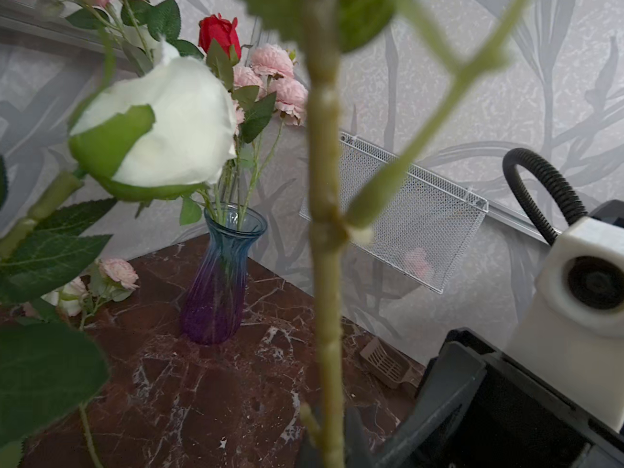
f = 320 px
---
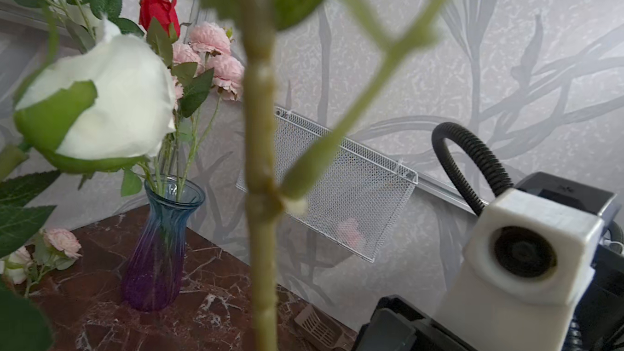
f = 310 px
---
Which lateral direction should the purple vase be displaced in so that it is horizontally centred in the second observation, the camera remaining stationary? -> right
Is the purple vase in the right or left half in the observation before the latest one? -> left
